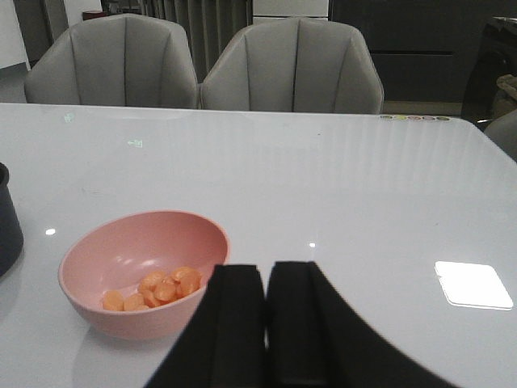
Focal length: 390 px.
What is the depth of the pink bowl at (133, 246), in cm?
35.4
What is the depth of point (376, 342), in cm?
7.8
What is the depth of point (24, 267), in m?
0.40
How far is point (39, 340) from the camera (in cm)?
32.1
